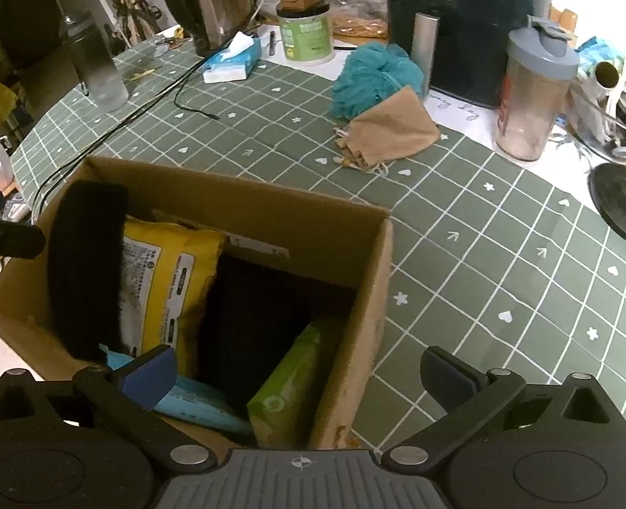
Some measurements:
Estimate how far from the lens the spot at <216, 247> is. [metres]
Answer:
About 0.260 m.
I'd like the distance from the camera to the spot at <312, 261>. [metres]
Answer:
0.246 m from the camera.
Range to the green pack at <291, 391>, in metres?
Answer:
Estimated at 0.211 m.
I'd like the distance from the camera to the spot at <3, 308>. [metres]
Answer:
About 0.204 m.
